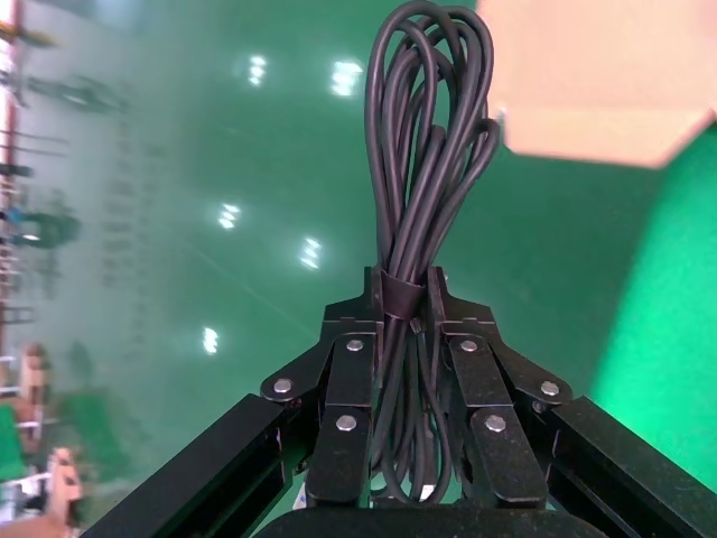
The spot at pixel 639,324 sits 40.8 cm from the camera.
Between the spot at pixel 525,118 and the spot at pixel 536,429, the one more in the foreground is the spot at pixel 536,429.
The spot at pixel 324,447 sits 8.9 cm from the camera.
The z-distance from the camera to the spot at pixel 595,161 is 43.3 cm.
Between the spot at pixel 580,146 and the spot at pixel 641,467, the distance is 40.8 cm.
